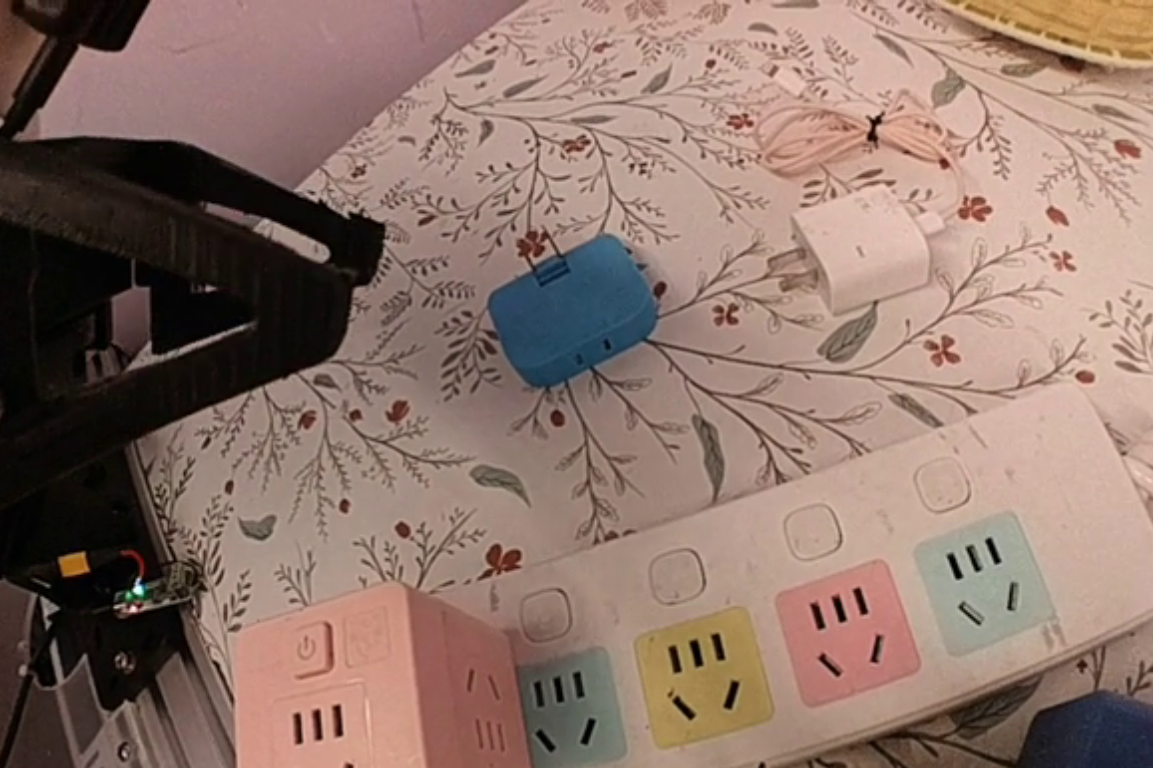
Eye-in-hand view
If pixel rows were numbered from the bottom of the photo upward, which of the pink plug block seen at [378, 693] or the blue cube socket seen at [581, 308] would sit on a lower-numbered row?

The pink plug block

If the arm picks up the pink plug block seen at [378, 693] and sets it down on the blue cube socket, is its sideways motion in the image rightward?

Yes

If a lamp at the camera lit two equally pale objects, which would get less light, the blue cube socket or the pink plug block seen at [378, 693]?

The blue cube socket

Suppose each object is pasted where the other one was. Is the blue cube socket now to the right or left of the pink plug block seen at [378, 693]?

Left

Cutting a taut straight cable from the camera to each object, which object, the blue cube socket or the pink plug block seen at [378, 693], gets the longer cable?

The blue cube socket

